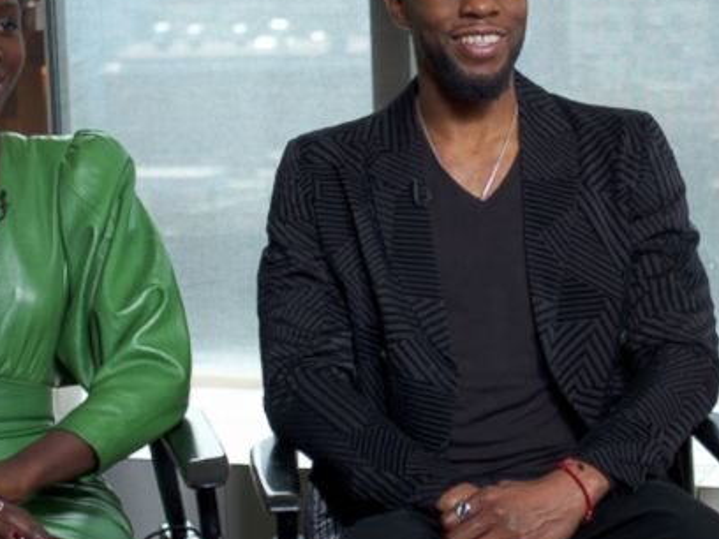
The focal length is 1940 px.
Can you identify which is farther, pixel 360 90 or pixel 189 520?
pixel 360 90

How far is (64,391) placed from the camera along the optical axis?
12.8ft

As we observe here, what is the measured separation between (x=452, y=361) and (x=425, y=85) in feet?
1.41

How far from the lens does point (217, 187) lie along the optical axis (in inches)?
168

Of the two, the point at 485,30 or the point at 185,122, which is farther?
the point at 185,122

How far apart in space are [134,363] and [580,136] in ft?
2.41

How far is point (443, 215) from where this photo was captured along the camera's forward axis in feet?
9.21

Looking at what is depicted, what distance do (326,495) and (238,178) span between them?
157 cm

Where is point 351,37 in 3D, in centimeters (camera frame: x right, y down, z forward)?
(-2, -49, 412)

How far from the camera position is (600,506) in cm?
267

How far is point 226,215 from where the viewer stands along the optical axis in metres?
4.27

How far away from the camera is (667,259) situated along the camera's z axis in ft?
9.26

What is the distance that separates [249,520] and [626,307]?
100 cm

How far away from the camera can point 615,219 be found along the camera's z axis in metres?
2.82

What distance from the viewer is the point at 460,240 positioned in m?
2.80

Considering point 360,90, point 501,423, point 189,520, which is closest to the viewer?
point 501,423

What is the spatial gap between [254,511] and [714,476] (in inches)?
32.6

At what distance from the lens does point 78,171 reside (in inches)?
113

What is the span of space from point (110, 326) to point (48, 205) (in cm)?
20

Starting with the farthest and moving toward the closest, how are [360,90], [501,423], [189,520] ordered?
[360,90] > [189,520] > [501,423]

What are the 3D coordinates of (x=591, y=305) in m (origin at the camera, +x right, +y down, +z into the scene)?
(0.33, 0.05, 2.78)

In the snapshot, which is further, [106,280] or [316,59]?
[316,59]

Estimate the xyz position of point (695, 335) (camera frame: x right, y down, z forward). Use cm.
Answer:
(49, 10, 279)
